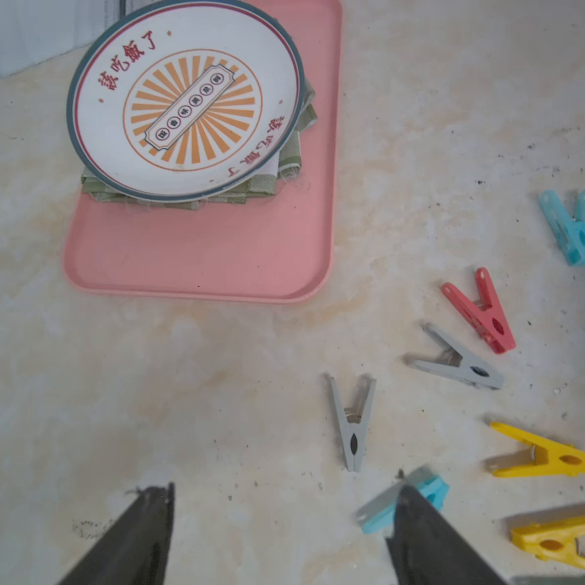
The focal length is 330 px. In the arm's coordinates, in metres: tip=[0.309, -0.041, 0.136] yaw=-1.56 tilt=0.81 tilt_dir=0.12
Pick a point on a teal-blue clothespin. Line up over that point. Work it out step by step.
Teal-blue clothespin: at (575, 230)
Going straight down, the gripper lands at: (291, 458)
Error right in the picture ≈ 0.200 m
Error up in the picture ≈ 0.140 m
Picture right, in the arm's axes = (cos(yaw), sin(yaw)) = (cos(-1.56), sin(-1.56)) = (0.011, -1.000)
Picture up, in the arm's axes = (-sin(yaw), cos(yaw)) = (1.000, 0.011)
Move = error right × picture right + error up × picture up = 0.200 × (0.011, -1.000) + 0.140 × (1.000, 0.011) = (0.142, -0.198) m
Goal = tip + move = (0.309, -0.041) + (0.142, -0.198) = (0.451, -0.239) m
Distance to move = √(0.142² + (-0.198)²) = 0.244 m
Lined up before moving (within 0.02 m)? 0.244 ≥ 0.02, so no
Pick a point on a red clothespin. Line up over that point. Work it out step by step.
Red clothespin: at (484, 315)
Going straight down, the gripper lands at: (291, 458)
Error right in the picture ≈ 0.130 m
Error up in the picture ≈ 0.084 m
Picture right, in the arm's axes = (cos(yaw), sin(yaw)) = (cos(-1.56), sin(-1.56)) = (0.011, -1.000)
Picture up, in the arm's axes = (-sin(yaw), cos(yaw)) = (1.000, 0.011)
Move = error right × picture right + error up × picture up = 0.130 × (0.011, -1.000) + 0.084 × (1.000, 0.011) = (0.085, -0.129) m
Goal = tip + move = (0.309, -0.041) + (0.085, -0.129) = (0.394, -0.170) m
Distance to move = √(0.085² + (-0.129)²) = 0.154 m
Lined up before moving (within 0.02 m)? 0.154 ≥ 0.02, so no
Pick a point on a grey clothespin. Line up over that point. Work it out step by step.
Grey clothespin: at (458, 364)
Going straight down, the gripper lands at: (291, 458)
Error right in the picture ≈ 0.112 m
Error up in the picture ≈ 0.056 m
Picture right, in the arm's axes = (cos(yaw), sin(yaw)) = (cos(-1.56), sin(-1.56)) = (0.011, -1.000)
Picture up, in the arm's axes = (-sin(yaw), cos(yaw)) = (1.000, 0.011)
Move = error right × picture right + error up × picture up = 0.112 × (0.011, -1.000) + 0.056 × (1.000, 0.011) = (0.057, -0.111) m
Goal = tip + move = (0.309, -0.041) + (0.057, -0.111) = (0.366, -0.152) m
Distance to move = √(0.057² + (-0.111)²) = 0.125 m
Lined up before moving (within 0.02 m)? 0.125 ≥ 0.02, so no
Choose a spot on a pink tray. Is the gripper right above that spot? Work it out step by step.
Pink tray: at (253, 252)
Going straight down, the gripper lands at: (291, 458)
Error right in the picture ≈ -0.025 m
Error up in the picture ≈ 0.140 m
Picture right, in the arm's axes = (cos(yaw), sin(yaw)) = (cos(-1.56), sin(-1.56)) = (0.011, -1.000)
Picture up, in the arm's axes = (-sin(yaw), cos(yaw)) = (1.000, 0.011)
Move = error right × picture right + error up × picture up = -0.025 × (0.011, -1.000) + 0.140 × (1.000, 0.011) = (0.140, 0.027) m
Goal = tip + move = (0.309, -0.041) + (0.140, 0.027) = (0.449, -0.014) m
Distance to move = √(0.140² + 0.027²) = 0.143 m
Lined up (within 0.02 m)? 0.143 ≥ 0.02, so no
